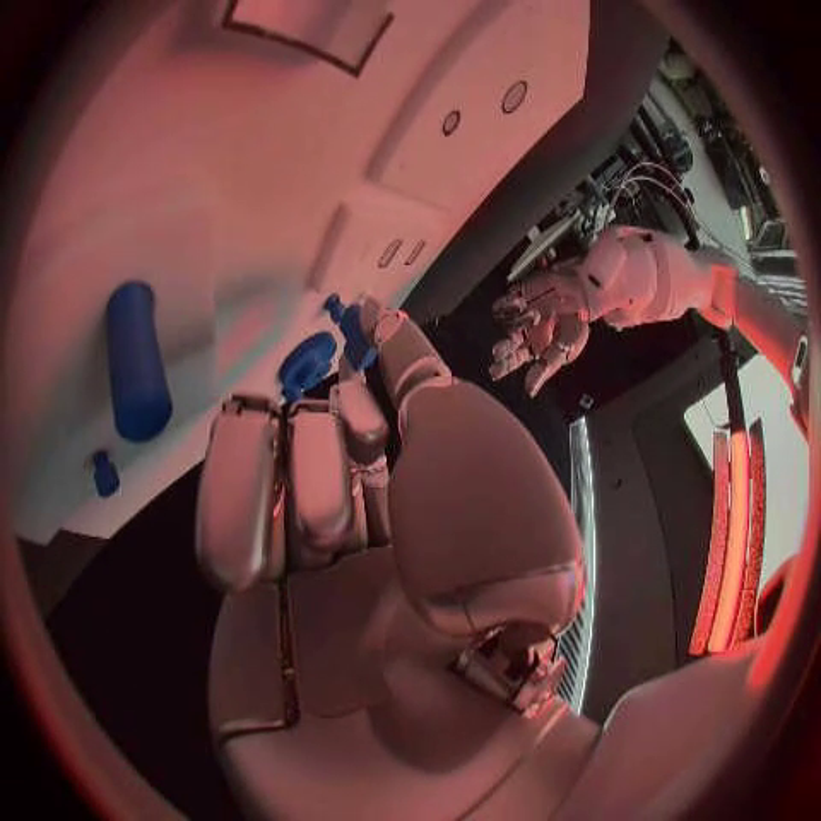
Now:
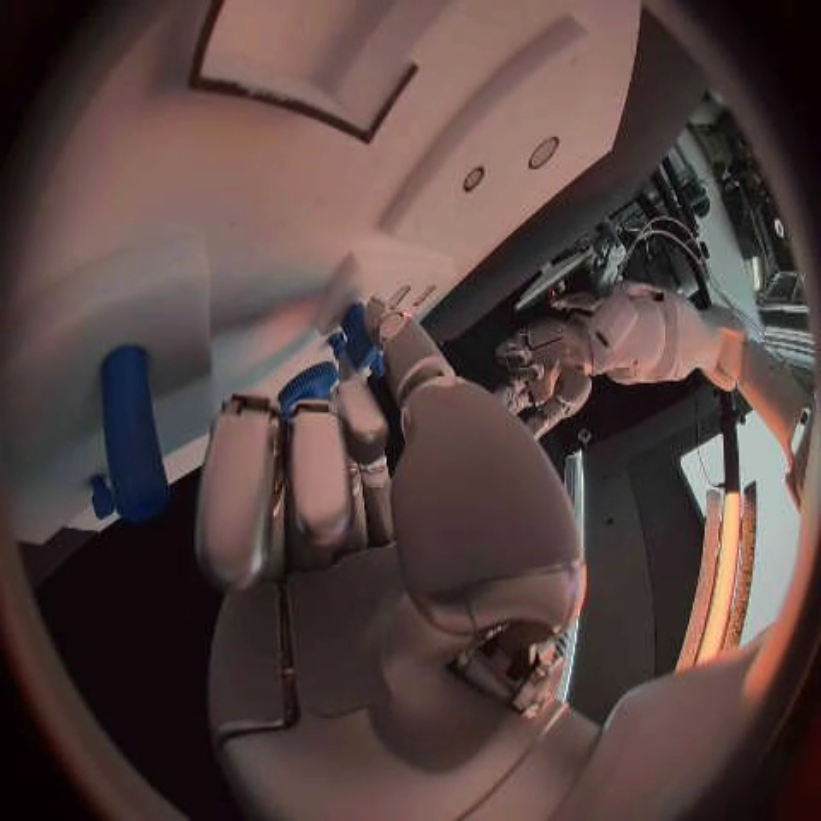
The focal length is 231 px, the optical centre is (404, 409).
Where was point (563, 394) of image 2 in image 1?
[561, 339]
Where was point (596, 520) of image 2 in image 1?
[606, 482]
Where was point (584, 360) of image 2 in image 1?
[579, 306]
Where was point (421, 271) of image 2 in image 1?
[411, 225]
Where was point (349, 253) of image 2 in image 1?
[341, 205]
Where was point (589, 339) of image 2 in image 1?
[582, 286]
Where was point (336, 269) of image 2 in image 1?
[330, 222]
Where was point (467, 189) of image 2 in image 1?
[446, 133]
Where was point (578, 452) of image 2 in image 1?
[581, 418]
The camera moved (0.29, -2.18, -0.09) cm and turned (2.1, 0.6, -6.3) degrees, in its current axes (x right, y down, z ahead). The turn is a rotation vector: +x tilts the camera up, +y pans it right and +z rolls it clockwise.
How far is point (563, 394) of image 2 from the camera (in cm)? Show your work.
Same point in image 1: (561, 339)
Lens distortion: too large to triangulate
Depth ≈ 22.9 cm
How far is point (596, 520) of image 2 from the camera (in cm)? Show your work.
Same point in image 1: (606, 482)
Lens distortion: too large to triangulate
Depth ≈ 157.8 cm
